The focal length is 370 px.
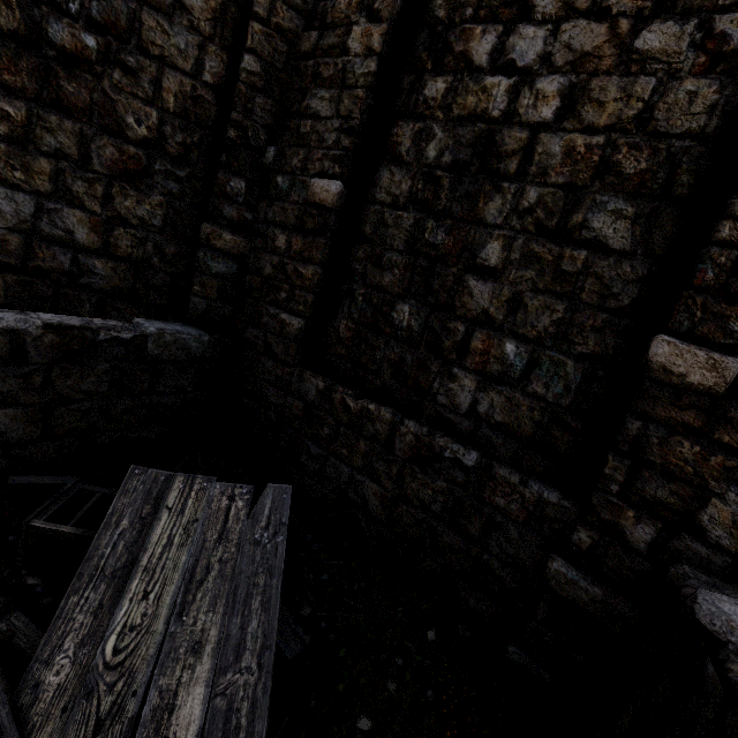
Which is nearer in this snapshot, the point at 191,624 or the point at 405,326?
the point at 191,624

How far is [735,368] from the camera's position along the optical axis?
254 centimetres

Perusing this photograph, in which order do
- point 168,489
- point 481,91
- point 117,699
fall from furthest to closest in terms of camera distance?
point 481,91, point 168,489, point 117,699

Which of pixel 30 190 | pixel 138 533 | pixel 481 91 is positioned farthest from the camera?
pixel 30 190

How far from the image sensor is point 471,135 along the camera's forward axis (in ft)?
12.5

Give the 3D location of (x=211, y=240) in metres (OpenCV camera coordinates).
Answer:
(-2.06, -1.69, 4.84)

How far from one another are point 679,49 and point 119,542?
233 inches

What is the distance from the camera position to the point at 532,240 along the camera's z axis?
11.6 ft

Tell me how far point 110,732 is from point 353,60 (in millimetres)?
6078

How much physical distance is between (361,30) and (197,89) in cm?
209

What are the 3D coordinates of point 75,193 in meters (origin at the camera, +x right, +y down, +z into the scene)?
(-3.52, -2.11, 4.43)

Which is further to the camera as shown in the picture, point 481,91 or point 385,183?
point 385,183

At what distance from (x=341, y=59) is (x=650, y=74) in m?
3.11

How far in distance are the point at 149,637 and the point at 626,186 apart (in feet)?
16.5

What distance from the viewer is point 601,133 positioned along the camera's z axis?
3242mm

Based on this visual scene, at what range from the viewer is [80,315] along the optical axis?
4.82 m

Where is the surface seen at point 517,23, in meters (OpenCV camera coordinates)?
(1.44, -3.35, 3.58)

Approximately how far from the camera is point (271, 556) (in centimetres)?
298

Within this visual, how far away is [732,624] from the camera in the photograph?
199cm

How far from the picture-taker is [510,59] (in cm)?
361

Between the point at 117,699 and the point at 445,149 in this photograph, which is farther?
the point at 445,149

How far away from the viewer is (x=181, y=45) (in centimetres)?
434

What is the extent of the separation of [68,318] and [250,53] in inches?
145
